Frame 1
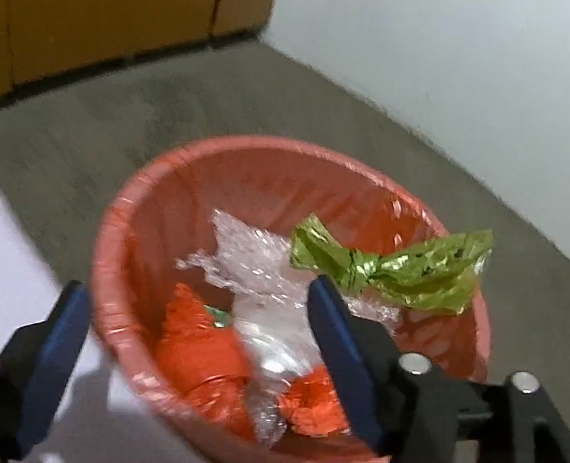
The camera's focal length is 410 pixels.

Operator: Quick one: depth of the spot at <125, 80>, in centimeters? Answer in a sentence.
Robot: It's 119.9 cm away.
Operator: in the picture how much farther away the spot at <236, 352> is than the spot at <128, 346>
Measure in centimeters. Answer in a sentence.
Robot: Depth difference is 6.8 cm.
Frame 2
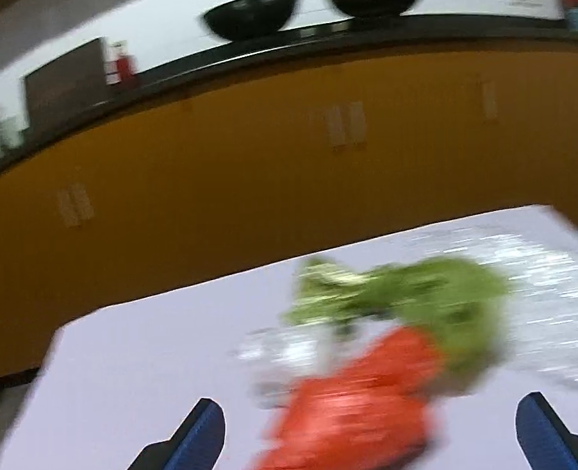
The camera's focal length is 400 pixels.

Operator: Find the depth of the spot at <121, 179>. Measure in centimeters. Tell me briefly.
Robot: 102.6 cm, roughly.
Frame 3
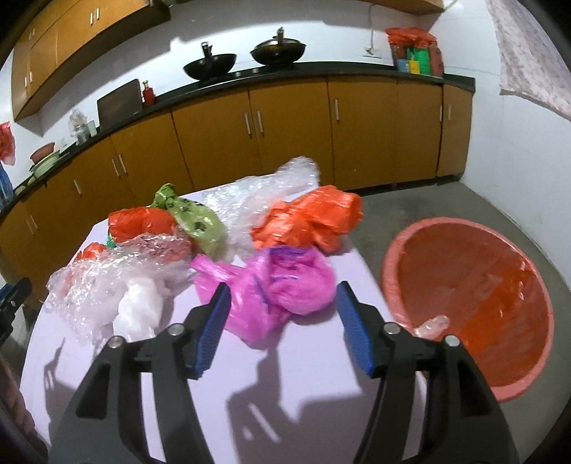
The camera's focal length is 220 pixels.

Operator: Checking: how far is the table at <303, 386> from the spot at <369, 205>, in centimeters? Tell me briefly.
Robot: Roughly 120.4 cm.
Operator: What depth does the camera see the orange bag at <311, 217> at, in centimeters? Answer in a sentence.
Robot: Its depth is about 21.6 cm.
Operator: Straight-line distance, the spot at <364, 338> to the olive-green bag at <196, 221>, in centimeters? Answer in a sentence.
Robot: The distance is about 23.3 cm.
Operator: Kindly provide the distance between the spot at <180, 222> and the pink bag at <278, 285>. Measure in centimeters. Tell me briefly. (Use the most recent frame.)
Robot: About 14.7 cm apart.
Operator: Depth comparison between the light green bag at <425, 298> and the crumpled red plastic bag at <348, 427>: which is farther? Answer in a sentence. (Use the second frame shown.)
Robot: I think the light green bag.
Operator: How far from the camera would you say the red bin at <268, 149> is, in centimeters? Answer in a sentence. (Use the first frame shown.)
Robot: It's about 34.2 cm away.
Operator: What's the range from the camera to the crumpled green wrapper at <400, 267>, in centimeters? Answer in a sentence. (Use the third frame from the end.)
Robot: It's roughly 31.6 cm from the lens.
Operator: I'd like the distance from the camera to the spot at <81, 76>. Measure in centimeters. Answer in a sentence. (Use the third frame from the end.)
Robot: The camera is 114.0 cm from the spot at <81, 76>.
